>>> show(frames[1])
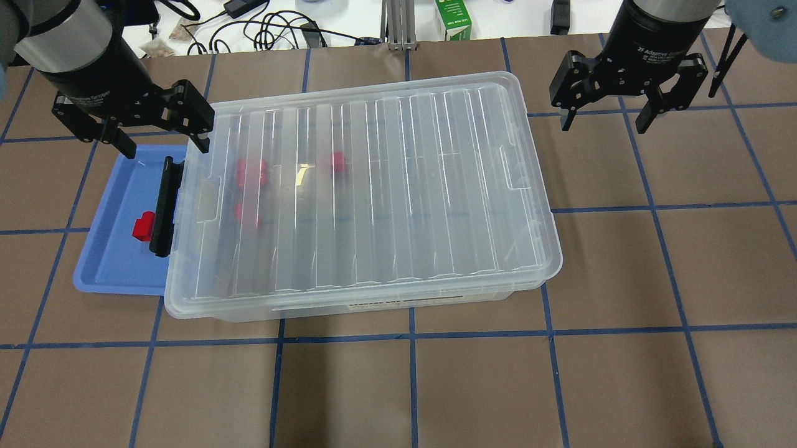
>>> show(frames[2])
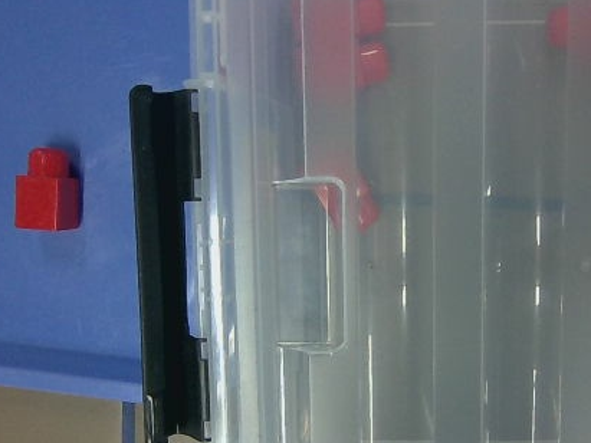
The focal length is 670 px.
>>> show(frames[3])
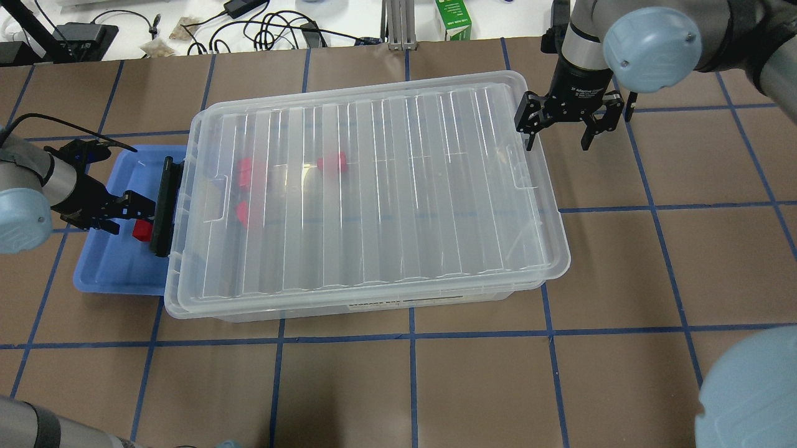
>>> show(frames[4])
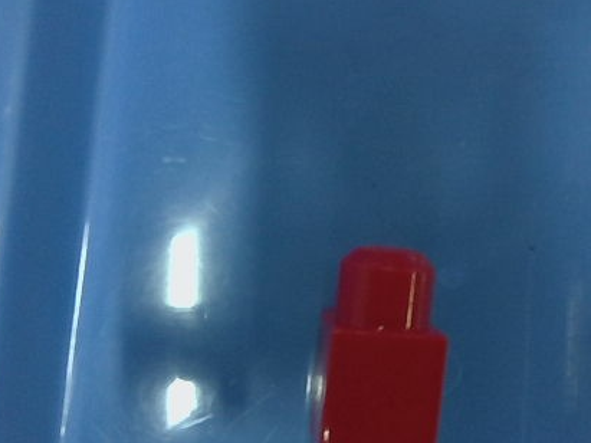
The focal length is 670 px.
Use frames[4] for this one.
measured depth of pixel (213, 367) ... 0.193 m
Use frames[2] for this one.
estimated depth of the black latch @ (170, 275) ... 0.327 m
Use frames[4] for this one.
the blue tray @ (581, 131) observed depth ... 0.196 m
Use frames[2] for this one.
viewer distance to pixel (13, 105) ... 0.511 m
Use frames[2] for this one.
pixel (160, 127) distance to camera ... 0.324 m
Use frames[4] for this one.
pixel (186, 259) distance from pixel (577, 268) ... 0.118 m
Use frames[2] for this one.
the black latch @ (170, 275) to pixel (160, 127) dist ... 0.071 m
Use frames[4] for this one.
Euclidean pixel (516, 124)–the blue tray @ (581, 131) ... 0.021 m
